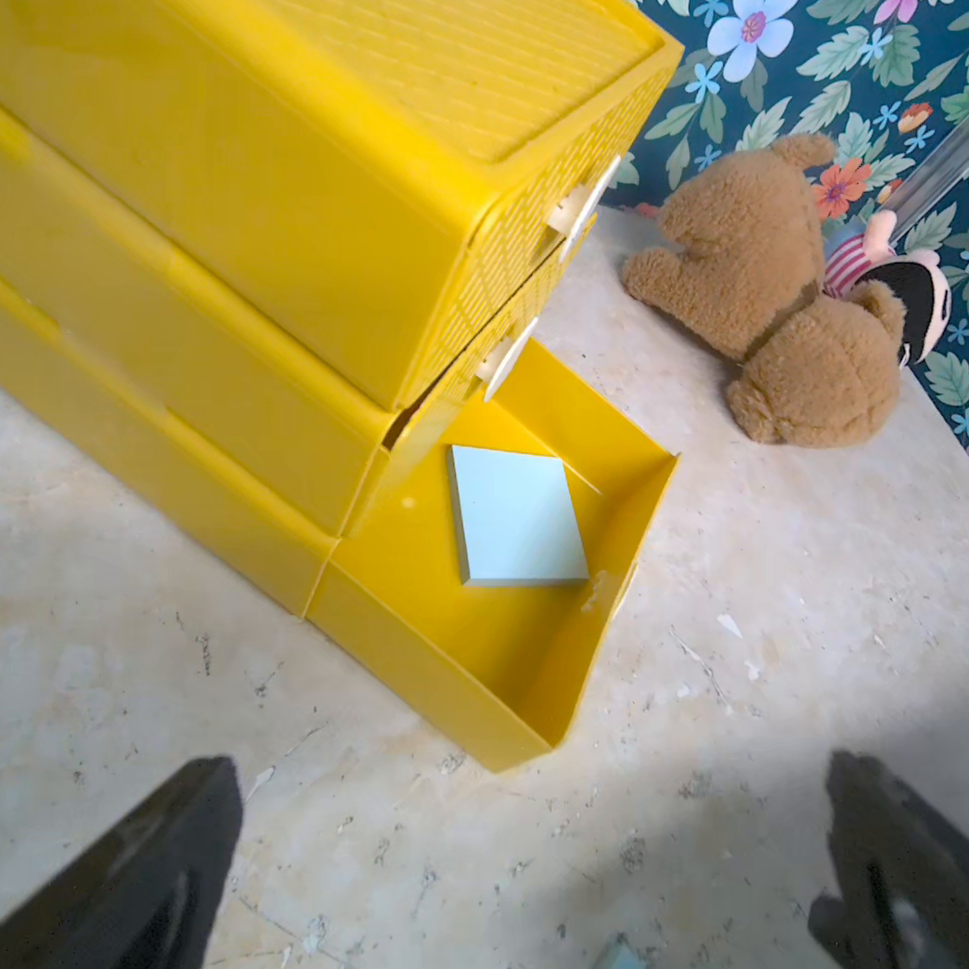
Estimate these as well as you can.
> A card covers exactly one half of the image, left or right. Which half must it be if the part of the drawer near 219,27 is showing?
A. left
B. right
B.
> If the camera wanted to lean toward the brown teddy bear near 813,344, which way would it lean, right or left?
A. right
B. left
A.
> As the camera sees it, on which side, right or left, is the brown teddy bear near 813,344 free to be touched without a sideways swipe also catching the light blue sticky note near 513,501?
A. left
B. right
B.
